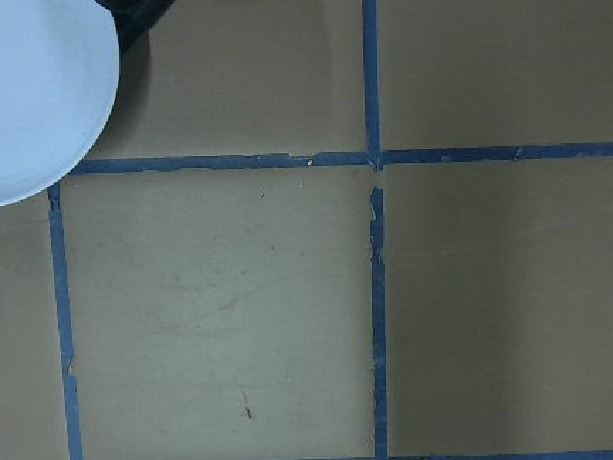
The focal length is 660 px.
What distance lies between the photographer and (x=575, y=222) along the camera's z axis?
0.482 metres

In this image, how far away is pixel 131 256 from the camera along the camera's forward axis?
19.75 inches

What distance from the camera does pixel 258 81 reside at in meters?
0.483

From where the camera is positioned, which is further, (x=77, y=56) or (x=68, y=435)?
(x=68, y=435)

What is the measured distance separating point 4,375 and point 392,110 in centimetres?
35.9

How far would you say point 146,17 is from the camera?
0.473m

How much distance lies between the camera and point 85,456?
52.0 centimetres

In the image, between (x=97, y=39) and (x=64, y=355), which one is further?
(x=64, y=355)

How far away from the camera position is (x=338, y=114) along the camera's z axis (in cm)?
48.3

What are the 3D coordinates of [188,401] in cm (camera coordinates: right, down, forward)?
(-9.2, 13.3, 51.2)

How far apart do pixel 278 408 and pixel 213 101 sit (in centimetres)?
23.8

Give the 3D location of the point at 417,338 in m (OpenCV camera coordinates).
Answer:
(0.085, 0.083, 0.499)

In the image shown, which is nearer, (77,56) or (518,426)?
(77,56)

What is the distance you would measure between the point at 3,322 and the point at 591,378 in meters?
0.454

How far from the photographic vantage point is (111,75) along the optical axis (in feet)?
1.475

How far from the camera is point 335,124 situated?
48.4 centimetres

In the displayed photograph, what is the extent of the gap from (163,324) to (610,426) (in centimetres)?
35.6

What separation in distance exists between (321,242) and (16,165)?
0.723 feet

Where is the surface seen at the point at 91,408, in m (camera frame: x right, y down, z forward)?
(-0.168, 0.139, 0.515)

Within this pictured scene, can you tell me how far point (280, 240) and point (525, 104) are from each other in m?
0.205

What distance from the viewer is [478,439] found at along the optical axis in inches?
19.90
